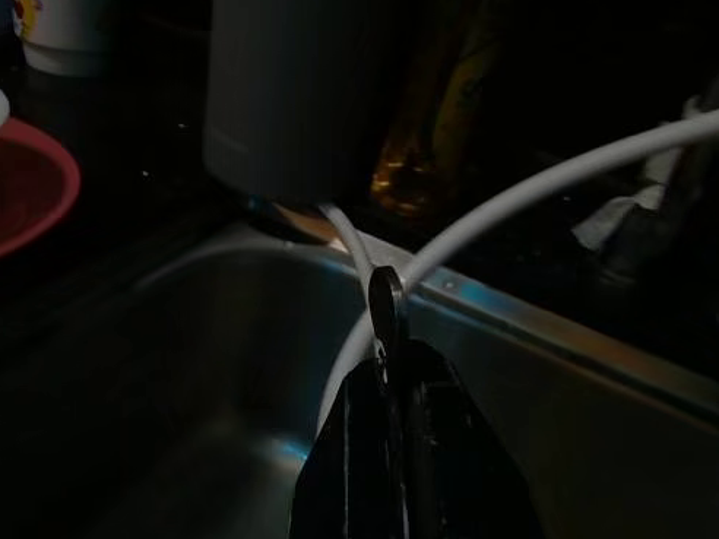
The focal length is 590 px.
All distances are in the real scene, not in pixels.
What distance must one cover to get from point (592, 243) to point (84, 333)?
32.3cm

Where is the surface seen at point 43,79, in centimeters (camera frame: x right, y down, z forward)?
(-25.7, -15.5, 47.2)

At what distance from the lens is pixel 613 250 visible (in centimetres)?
39.5

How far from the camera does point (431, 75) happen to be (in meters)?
0.396

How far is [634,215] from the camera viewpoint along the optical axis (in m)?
0.370

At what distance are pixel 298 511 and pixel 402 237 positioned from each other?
0.366m

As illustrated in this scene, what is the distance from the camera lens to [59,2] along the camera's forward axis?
1.502ft

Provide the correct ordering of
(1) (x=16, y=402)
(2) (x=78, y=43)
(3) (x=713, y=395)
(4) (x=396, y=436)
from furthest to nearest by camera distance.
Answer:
(2) (x=78, y=43)
(3) (x=713, y=395)
(1) (x=16, y=402)
(4) (x=396, y=436)

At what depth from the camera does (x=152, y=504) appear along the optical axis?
1.348ft

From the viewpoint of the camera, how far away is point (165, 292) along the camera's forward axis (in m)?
0.337

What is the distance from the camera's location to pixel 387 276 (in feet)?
0.356

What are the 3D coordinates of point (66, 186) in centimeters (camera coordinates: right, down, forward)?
(-15.5, -4.4, 30.8)

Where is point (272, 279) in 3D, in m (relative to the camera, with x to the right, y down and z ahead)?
(-0.058, 0.007, 0.394)

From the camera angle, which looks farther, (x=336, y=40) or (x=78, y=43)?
(x=78, y=43)

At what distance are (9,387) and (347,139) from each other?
0.808ft

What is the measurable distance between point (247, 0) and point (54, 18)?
21.5 cm

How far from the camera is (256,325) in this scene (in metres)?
0.409

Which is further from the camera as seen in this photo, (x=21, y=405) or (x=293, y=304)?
(x=293, y=304)

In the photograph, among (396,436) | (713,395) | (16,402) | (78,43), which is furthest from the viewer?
(78,43)

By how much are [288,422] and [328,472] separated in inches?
15.32

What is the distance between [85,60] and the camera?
0.484 m

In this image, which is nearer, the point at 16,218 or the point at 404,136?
the point at 16,218

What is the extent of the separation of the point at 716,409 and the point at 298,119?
29.6cm
